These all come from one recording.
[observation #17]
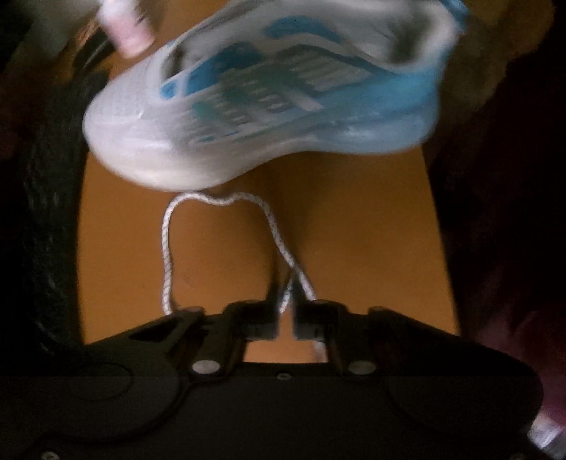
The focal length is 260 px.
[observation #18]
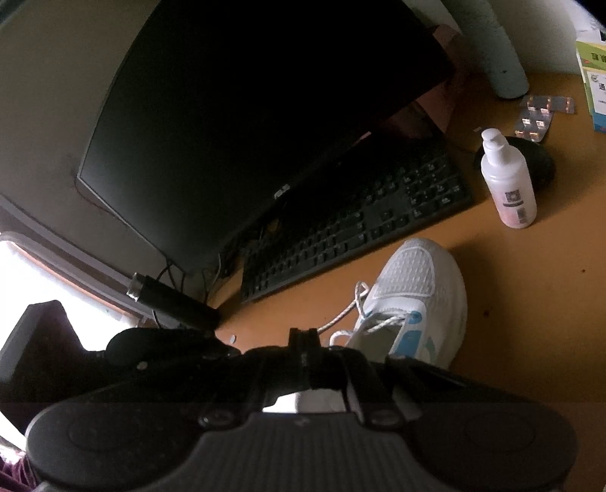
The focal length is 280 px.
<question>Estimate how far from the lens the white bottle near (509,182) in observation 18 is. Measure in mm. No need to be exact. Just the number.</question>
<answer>179</answer>
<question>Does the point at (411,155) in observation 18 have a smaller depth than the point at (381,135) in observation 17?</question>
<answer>Nope.</answer>
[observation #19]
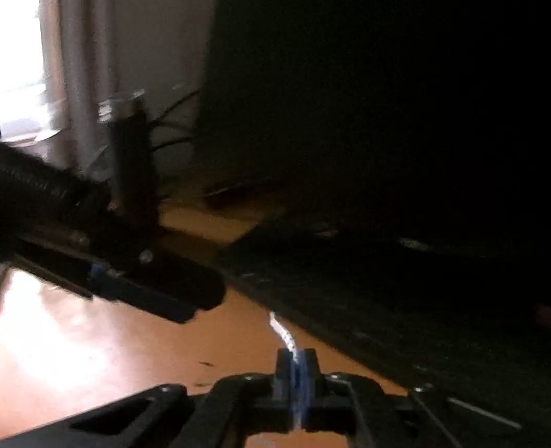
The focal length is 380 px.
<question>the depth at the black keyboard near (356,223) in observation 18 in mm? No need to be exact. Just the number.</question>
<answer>380</answer>
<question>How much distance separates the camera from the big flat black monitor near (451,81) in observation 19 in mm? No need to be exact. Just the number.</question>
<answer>278</answer>
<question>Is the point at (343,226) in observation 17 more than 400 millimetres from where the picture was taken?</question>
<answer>Nope.</answer>
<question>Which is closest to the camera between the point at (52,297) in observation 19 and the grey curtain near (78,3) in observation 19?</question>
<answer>point at (52,297) in observation 19</answer>
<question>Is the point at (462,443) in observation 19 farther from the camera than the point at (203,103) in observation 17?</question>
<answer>Nope.</answer>
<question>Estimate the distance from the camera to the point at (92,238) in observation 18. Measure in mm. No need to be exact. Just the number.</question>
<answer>598</answer>
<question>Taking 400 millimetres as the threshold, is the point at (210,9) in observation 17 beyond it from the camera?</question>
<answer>Nope.</answer>
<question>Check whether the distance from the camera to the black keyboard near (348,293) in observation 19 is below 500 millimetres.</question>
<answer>Yep.</answer>
